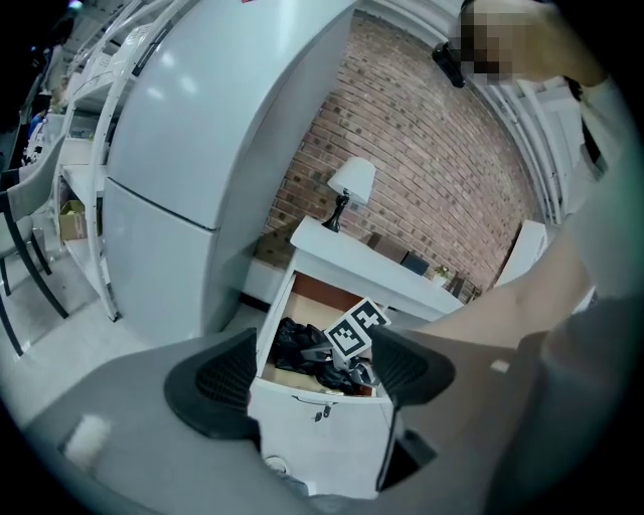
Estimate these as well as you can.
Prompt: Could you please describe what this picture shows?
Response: A wide-angle view from a gripper shows an indoor space with a brick-patterned wall, a large pale two-door appliance that looks like a fridge, shelving, and a white cabinet, with a person partly visible on the right.

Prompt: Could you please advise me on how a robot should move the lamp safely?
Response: Grip it gently by its dark stand and keep it upright, taking care not to squeeze the shade.

Prompt: Please report the distance between the lens and the lamp at 351,186. Answer in centimeters. Digits only.
Response: 62.0

